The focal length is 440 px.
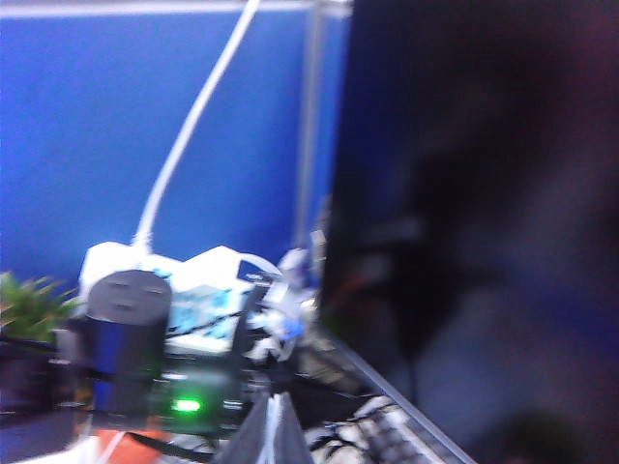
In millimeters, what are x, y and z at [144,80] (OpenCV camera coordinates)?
(-181, -159, 469)

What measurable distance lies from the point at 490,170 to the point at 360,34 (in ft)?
0.42

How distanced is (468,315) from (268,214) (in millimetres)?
423

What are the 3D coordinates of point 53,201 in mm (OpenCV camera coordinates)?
(-276, -31, 467)

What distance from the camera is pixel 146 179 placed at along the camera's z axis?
0.52m

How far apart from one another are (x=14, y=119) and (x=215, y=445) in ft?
1.24

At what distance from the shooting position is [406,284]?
1.088ft

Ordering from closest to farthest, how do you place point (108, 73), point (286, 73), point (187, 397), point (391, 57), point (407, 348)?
point (391, 57)
point (187, 397)
point (407, 348)
point (108, 73)
point (286, 73)

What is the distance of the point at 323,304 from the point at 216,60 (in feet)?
0.99

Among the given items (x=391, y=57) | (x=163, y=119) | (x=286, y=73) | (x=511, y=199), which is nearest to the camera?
(x=511, y=199)

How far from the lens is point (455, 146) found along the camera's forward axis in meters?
0.26

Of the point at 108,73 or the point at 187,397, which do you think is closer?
the point at 187,397

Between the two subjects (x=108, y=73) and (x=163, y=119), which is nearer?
(x=108, y=73)

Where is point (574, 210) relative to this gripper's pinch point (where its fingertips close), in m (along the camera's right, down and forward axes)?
(0.138, -0.047, 0.124)

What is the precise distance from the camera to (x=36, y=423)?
271 mm

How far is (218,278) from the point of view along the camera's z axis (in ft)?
1.70

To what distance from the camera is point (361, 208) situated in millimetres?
346

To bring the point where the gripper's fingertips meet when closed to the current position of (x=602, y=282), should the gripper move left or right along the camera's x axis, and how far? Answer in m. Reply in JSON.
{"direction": "right", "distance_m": 0.152}

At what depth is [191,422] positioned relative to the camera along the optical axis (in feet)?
1.05

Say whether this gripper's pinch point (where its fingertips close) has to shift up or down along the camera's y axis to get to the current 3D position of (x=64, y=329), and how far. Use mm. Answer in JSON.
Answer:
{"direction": "down", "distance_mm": 27}

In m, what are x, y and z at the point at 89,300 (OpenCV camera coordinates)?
(-0.145, 0.045, 0.284)

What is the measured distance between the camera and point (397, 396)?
0.39 metres

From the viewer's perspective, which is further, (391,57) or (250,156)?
(250,156)

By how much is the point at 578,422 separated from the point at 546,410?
0.02 meters

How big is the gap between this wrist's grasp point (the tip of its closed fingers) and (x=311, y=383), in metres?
0.47

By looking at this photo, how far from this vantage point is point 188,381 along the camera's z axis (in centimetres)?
32.1

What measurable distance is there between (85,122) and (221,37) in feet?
0.57
